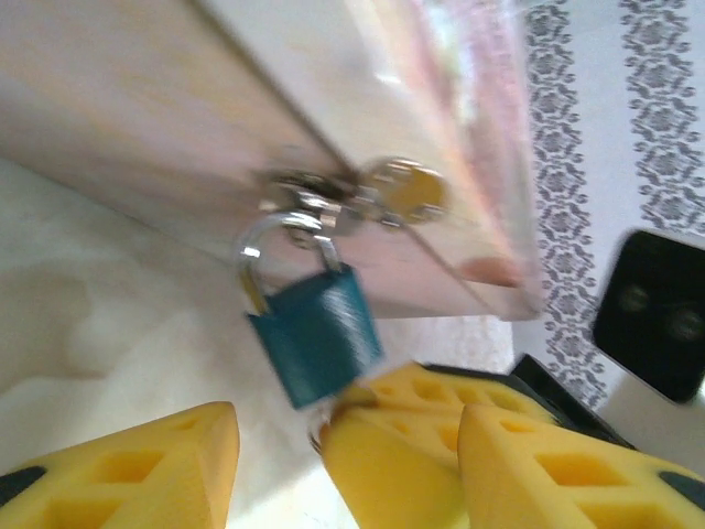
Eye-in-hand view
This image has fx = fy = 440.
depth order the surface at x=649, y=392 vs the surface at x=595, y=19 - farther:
the surface at x=595, y=19
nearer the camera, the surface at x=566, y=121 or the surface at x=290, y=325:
the surface at x=290, y=325
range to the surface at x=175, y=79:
6 cm
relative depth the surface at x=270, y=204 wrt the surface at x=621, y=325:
-5 cm
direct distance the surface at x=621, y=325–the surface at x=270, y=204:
12 cm
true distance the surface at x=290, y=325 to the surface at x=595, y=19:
74 cm
